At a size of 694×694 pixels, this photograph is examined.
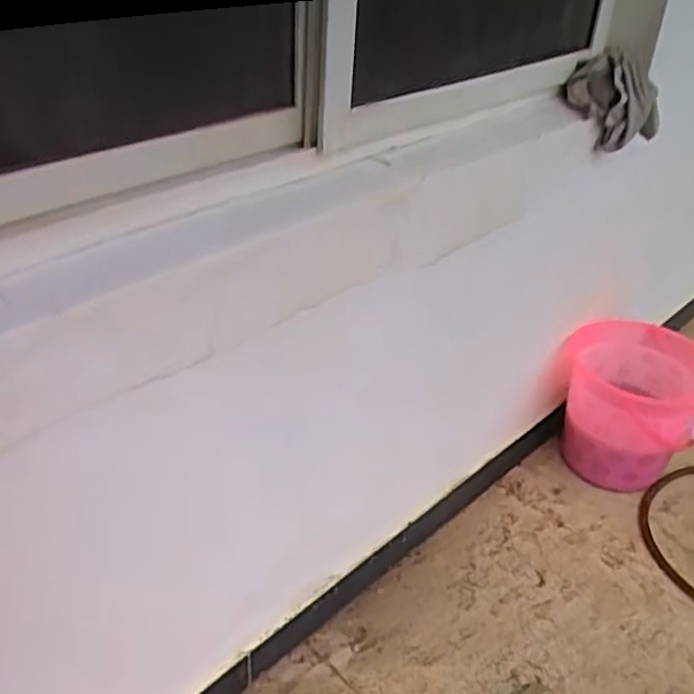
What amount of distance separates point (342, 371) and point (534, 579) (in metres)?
0.647

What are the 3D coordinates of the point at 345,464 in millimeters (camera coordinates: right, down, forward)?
(-3, 205, 1290)

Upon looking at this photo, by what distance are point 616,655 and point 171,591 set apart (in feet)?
2.727

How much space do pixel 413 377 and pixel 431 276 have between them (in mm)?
221

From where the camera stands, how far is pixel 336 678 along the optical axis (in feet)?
4.229

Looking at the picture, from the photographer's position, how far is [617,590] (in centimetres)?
147.1

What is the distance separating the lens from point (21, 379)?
68.3 centimetres

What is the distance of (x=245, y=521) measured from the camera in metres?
1.124

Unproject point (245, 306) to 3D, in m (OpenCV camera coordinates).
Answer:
(-0.119, -0.048, 0.864)

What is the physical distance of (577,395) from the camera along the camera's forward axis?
1760mm

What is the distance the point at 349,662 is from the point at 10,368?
0.892 metres

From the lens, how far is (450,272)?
1215 mm

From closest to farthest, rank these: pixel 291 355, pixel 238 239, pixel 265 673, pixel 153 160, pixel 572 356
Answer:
pixel 153 160, pixel 238 239, pixel 291 355, pixel 265 673, pixel 572 356

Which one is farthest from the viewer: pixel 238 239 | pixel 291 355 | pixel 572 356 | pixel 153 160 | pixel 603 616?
pixel 572 356

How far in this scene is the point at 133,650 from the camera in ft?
3.149

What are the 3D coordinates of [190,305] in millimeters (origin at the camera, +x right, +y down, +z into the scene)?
(-164, -44, 772)

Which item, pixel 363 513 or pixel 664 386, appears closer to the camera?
pixel 363 513

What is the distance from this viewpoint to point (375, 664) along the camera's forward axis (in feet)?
4.305

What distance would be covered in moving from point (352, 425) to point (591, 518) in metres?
0.678

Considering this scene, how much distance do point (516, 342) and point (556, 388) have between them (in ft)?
0.782

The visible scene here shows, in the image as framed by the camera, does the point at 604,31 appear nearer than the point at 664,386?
Yes

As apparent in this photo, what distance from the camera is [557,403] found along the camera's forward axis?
5.787ft

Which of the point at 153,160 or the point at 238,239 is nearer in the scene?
the point at 153,160
